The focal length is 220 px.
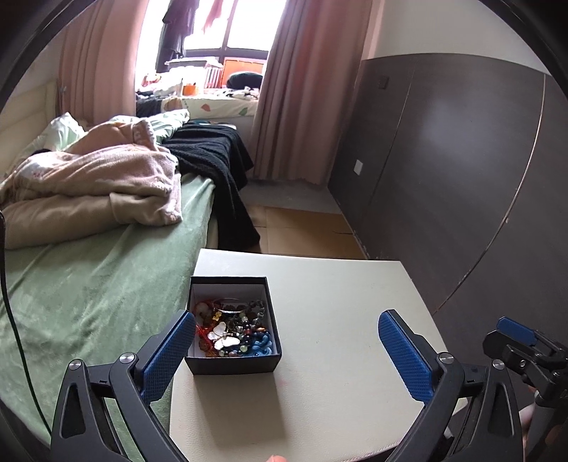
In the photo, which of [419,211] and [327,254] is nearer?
[419,211]

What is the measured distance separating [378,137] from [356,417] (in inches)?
50.79

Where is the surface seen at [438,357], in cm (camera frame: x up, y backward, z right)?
(-4.3, -6.1, 6.0)

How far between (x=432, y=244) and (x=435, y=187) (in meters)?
0.227

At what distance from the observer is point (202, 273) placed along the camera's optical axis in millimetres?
339

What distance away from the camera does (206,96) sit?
1330 millimetres

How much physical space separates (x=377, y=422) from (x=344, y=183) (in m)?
1.498

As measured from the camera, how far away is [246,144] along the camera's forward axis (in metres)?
1.462

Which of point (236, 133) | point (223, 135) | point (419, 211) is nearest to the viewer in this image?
point (419, 211)

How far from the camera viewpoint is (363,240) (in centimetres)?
123.1

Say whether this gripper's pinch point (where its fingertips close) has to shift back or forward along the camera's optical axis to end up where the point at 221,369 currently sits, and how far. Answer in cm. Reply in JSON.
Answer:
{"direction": "forward", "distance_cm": 7.8}

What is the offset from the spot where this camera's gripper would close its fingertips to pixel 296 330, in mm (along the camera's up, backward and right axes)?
(-85, -166, 16)

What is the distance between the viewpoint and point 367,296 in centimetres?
36.7

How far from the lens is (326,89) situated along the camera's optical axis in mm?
1216

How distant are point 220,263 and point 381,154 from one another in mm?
1087

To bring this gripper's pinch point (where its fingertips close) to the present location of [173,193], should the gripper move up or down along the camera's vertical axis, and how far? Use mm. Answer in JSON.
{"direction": "up", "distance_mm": 169}

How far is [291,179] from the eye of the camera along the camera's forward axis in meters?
1.687

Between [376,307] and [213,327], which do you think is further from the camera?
[376,307]

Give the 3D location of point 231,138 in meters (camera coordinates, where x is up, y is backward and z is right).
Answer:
(0.565, -1.014, -0.278)

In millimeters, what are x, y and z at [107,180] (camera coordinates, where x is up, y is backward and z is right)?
(149, -348, -396)

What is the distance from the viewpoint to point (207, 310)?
0.274m

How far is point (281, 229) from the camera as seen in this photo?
1.244 m

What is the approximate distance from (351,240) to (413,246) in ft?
1.624

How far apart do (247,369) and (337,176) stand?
161.4 centimetres

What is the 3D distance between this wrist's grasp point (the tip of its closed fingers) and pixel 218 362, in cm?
12.4

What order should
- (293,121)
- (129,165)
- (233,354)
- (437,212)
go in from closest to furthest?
(233,354), (129,165), (437,212), (293,121)
